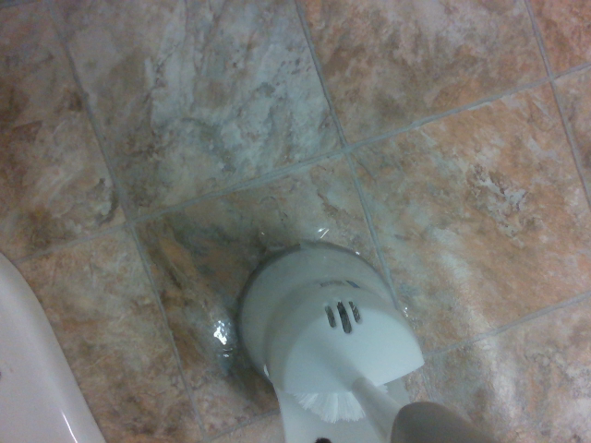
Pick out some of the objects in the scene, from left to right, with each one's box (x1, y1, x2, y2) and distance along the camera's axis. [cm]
- white toilet: [0, 254, 104, 443], 46.3 cm
- white toilet brush: [240, 245, 424, 443], 33.2 cm

